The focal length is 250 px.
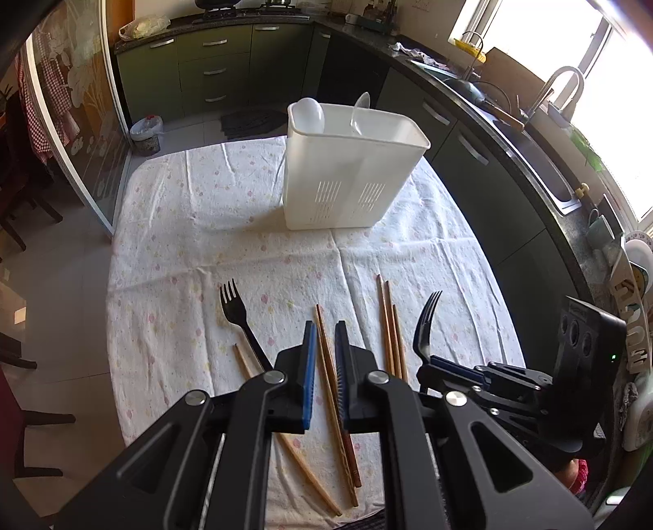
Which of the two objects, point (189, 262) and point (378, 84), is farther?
point (378, 84)

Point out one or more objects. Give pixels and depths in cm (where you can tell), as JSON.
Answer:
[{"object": "clear spoon", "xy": [361, 109]}, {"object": "white spoon", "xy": [309, 114], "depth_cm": 22.3}, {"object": "floral cloth", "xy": [183, 228], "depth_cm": 30.6}]

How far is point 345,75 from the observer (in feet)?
3.373

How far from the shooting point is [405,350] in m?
0.291

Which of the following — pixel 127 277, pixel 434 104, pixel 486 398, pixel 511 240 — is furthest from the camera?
pixel 434 104

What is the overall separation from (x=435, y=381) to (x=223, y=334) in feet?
0.721

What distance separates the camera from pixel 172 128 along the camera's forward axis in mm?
1395

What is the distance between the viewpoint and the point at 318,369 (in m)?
0.263

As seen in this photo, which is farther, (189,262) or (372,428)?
(189,262)

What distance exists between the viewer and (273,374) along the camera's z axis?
8.0 cm

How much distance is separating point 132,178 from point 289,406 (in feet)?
1.530

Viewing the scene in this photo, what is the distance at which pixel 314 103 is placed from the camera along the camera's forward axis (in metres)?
0.218

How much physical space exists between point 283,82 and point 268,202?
168.8 cm

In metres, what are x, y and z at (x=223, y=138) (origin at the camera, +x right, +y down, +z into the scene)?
(-0.680, -0.876, 1.443)

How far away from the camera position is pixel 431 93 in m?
0.625

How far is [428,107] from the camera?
2.151 ft

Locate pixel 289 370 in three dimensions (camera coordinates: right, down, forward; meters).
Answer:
(-0.012, 0.037, 0.085)

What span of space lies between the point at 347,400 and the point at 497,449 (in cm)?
5.1
